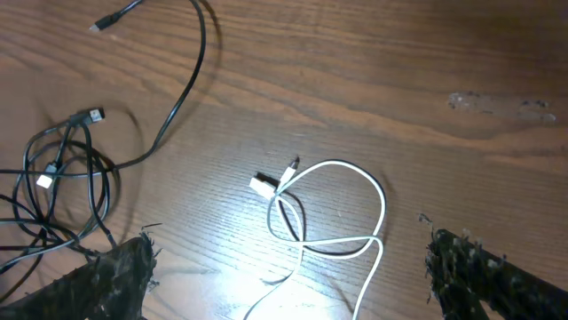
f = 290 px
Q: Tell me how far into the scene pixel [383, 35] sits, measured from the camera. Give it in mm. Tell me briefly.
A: The depth is 258 mm.
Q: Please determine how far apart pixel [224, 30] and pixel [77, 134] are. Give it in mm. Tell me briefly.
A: approx 221 mm
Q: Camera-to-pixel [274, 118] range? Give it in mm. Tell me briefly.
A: Maybe 288 mm.
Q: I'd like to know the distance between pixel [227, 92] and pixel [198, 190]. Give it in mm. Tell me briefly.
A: Looks like 111 mm.
